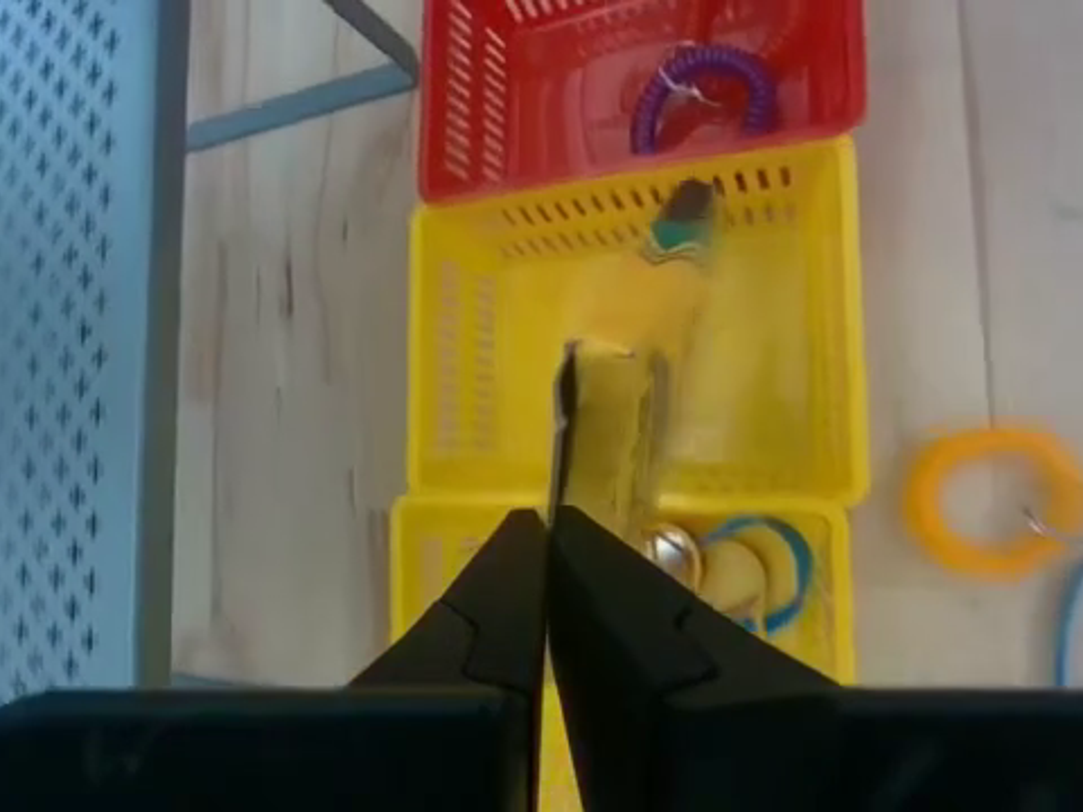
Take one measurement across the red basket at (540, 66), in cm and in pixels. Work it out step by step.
True span ~ 15.5 cm
Edge pixels: (423, 101), (863, 101)
Span in pixels = 863 - 423 = 440 px
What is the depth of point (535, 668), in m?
0.062
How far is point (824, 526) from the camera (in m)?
0.213
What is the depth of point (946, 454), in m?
0.242
